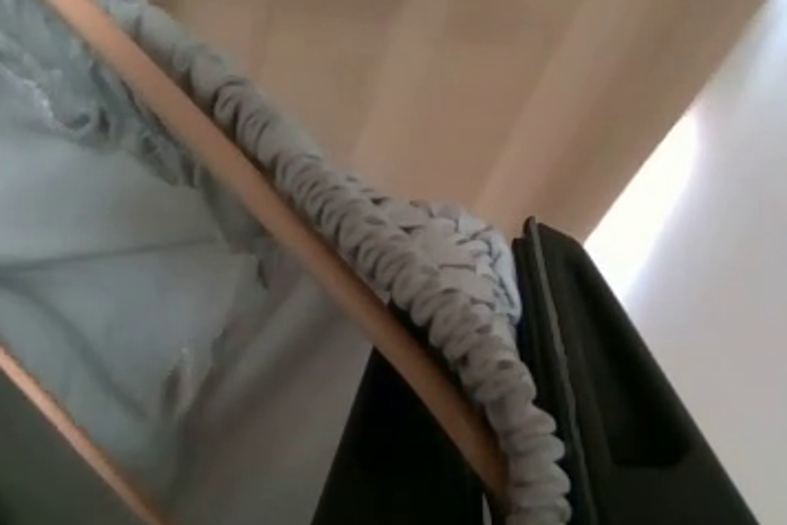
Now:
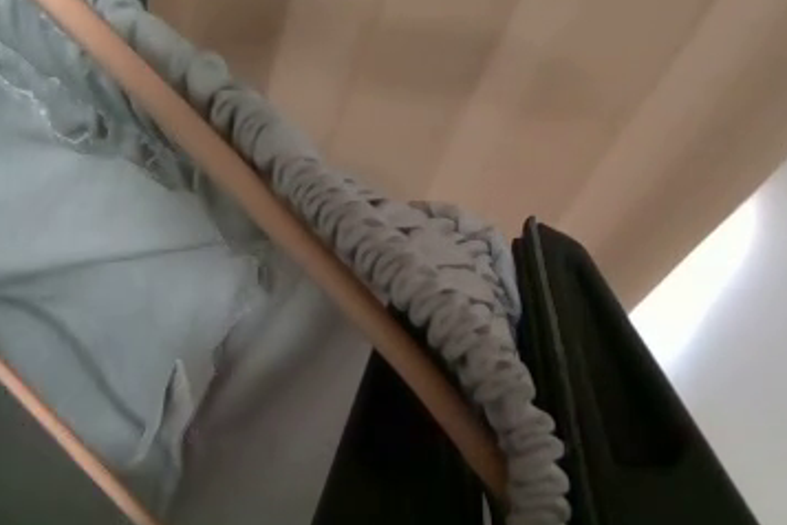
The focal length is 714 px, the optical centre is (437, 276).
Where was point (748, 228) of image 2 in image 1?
[688, 146]
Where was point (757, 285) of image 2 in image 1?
[701, 201]
